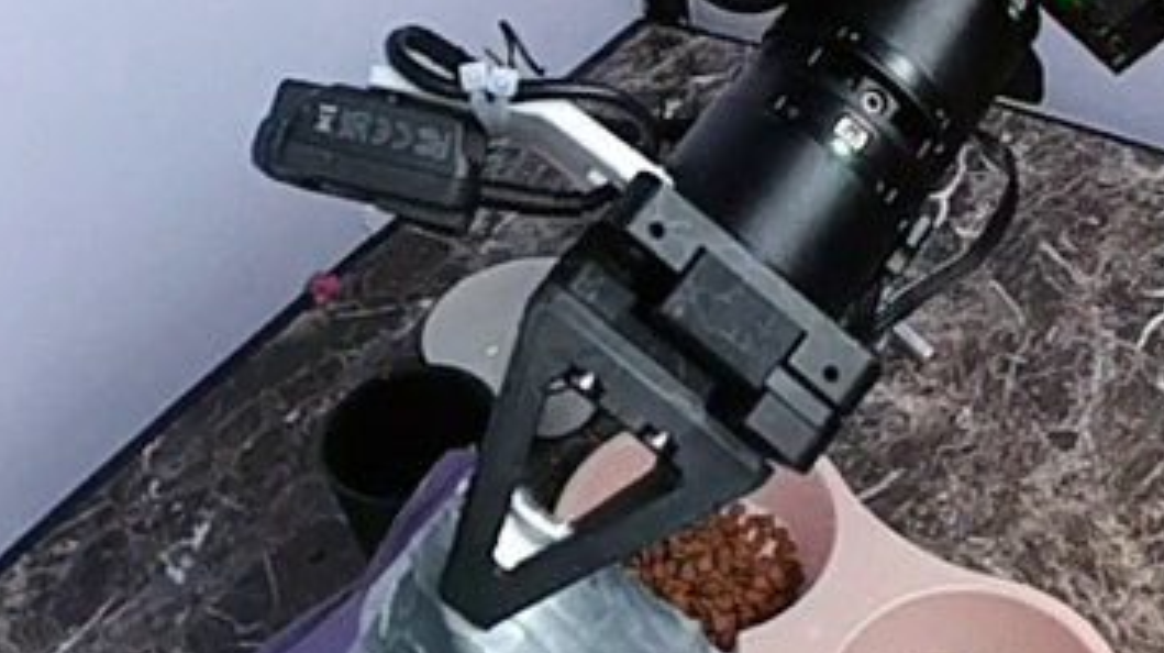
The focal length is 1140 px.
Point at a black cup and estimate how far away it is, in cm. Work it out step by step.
Location: (397, 423)
Endpoints: (337, 495), (459, 370)
Apparent span = √((459 - 337)² + (495 - 370)²) = 175 px
Actual span ≈ 8.5 cm
Depth = focal length × actual span / apparent span = 1140 × 8.5 / 175 = 55.4 cm
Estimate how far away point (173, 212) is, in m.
0.692
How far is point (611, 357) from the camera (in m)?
0.239
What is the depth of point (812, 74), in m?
0.239
